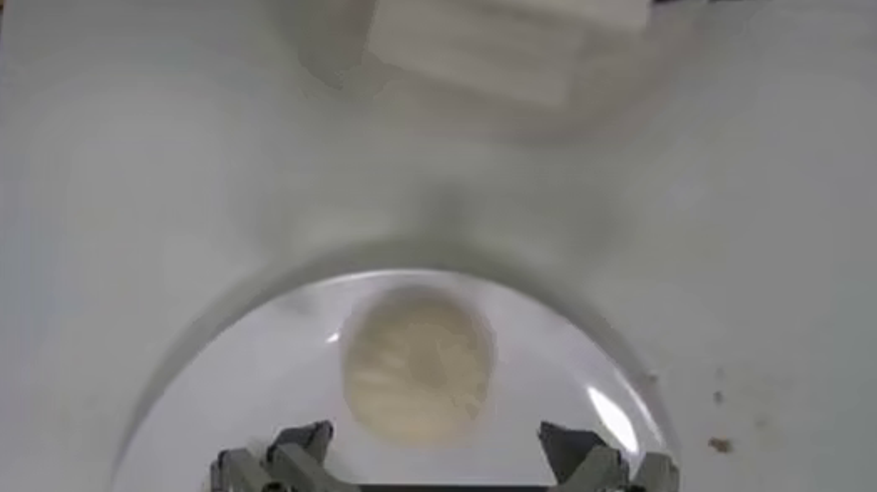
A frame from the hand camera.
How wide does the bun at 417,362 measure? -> 83mm
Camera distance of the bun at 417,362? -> 283mm
